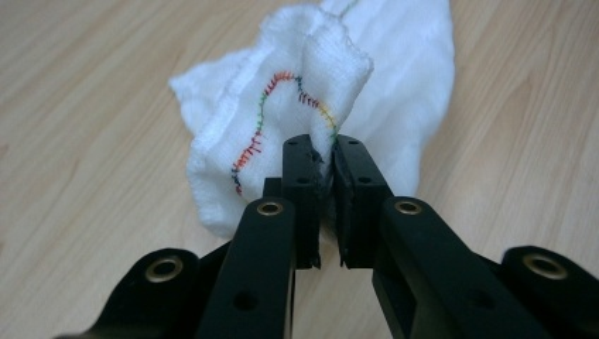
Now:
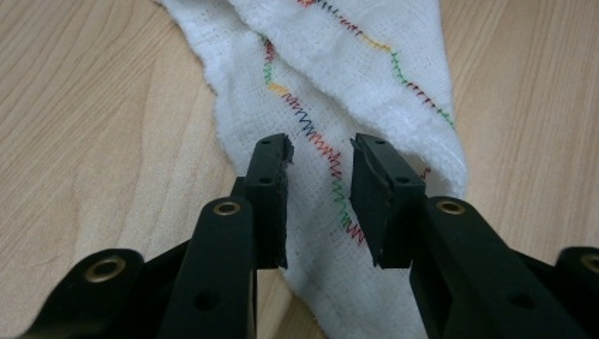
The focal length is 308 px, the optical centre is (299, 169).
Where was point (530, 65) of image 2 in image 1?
[508, 167]
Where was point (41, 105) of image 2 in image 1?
[167, 173]
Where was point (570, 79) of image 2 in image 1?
[540, 180]
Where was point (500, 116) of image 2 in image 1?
[478, 206]
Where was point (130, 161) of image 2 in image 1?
hidden
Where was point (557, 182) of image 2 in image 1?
hidden
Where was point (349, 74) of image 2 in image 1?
hidden
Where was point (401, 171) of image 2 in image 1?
on the gripper
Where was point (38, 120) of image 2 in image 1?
[165, 183]
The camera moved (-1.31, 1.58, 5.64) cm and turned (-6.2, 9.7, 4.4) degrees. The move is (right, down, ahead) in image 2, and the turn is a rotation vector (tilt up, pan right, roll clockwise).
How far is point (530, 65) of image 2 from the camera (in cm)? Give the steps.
Match in image 1: (508, 167)
Lens distortion: small
Corrected for the turn = (508, 167) rotated by (6.2, -9.7, -4.4) degrees = (439, 122)
Parallax in x = 439 − 530 = -91 px
Pixels from centre = 439 − 299 = 140 px
Depth = (focal length × move right − pixels from centre × move ahead) ÷ parallax = (308 × (-1.31) − 140 × 5.64) ÷ (-91) = (-403.48 − 789.6) ÷ (-91) = -1193.08 ÷ (-91) = 13.1 cm
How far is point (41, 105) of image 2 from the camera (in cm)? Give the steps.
Match in image 1: (167, 173)
Lens distortion: small
Corrected for the turn = (167, 173) rotated by (6.2, -9.7, -4.4) degrees = (99, 152)
Parallax in x = 99 − 41 = 58 px
Pixels from centre = 99 − 299 = -200 px
Depth = (focal length × move right − pixels from centre × move ahead) ÷ parallax = (308 × (-1.31) − (-200) × 5.64) ÷ 58 = (-403.48 − (-1128)) ÷ 58 = 724.52 ÷ 58 = 12.5 cm
